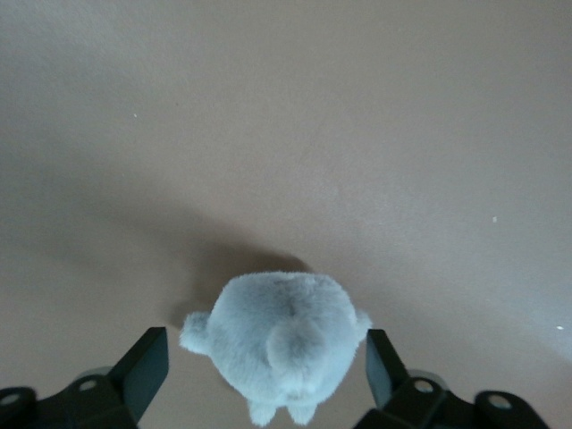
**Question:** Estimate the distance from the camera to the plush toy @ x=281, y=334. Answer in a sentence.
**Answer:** The plush toy @ x=281, y=334 appears at a camera distance of 15 centimetres.

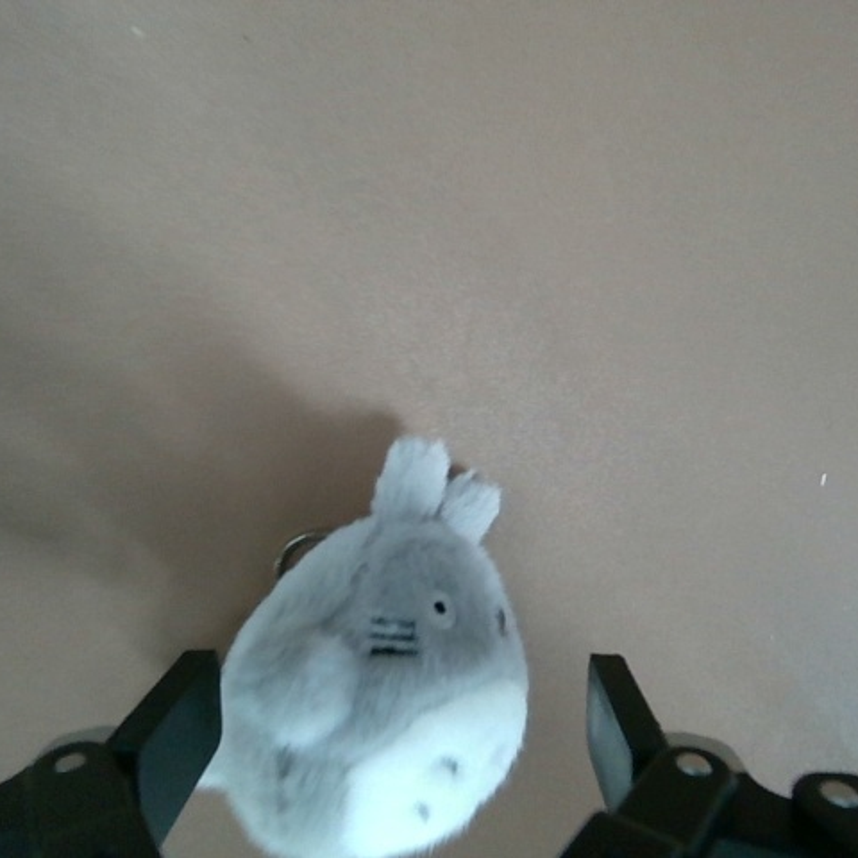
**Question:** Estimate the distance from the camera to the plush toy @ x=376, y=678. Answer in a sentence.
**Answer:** The plush toy @ x=376, y=678 appears at a camera distance of 15 centimetres.

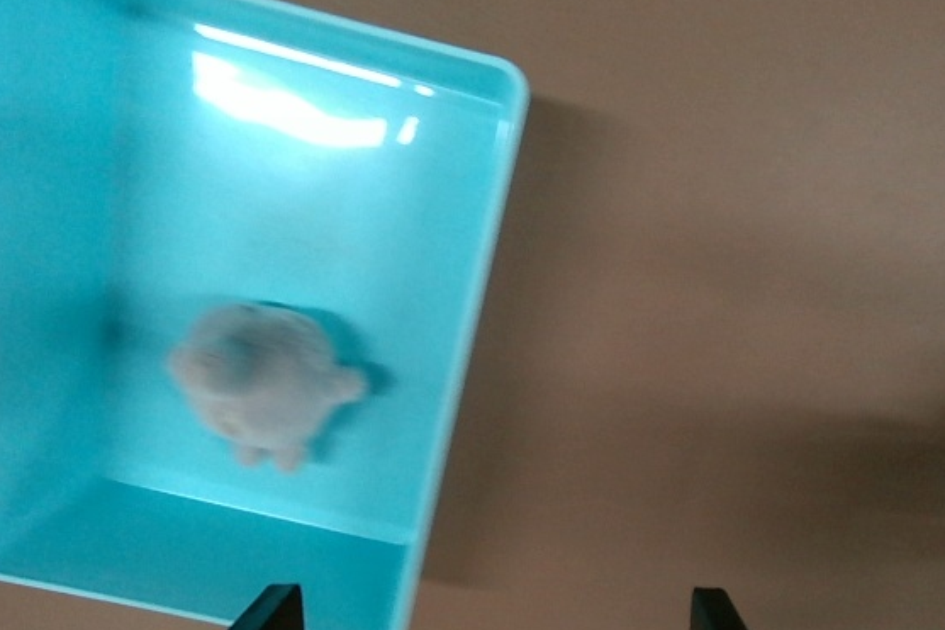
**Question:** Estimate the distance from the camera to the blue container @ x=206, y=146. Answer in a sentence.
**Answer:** The blue container @ x=206, y=146 appears at a camera distance of 38 centimetres.

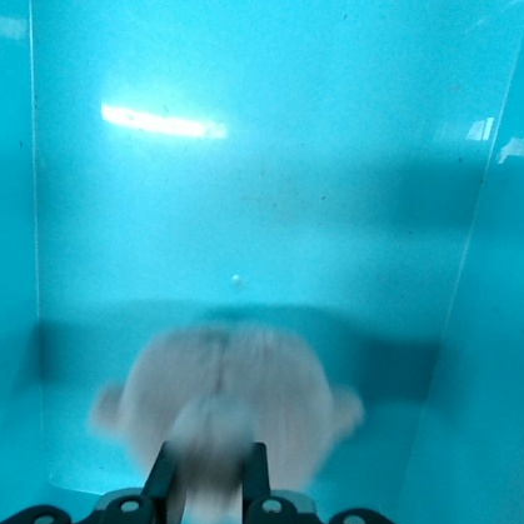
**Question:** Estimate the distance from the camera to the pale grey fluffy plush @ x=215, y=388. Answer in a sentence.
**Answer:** The pale grey fluffy plush @ x=215, y=388 appears at a camera distance of 19 centimetres.

